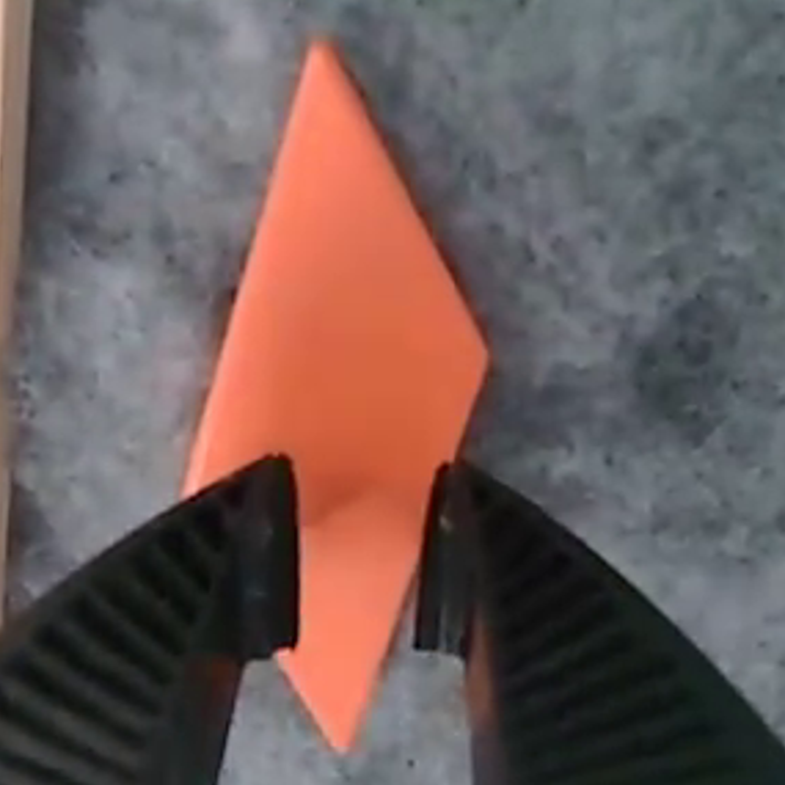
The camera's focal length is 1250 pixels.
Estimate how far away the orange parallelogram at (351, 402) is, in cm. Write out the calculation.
Real size ≈ 2.7 cm
Opposite edges: (215, 362), (463, 435)
Apparent size = √((463 - 215)² + (435 - 362)²) = 259 px
Depth = focal length × real size / apparent size = 1250 × 2.7 / 259 = 13.0 cm
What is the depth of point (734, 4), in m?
0.121
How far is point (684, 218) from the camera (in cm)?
12.8
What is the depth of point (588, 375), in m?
0.134
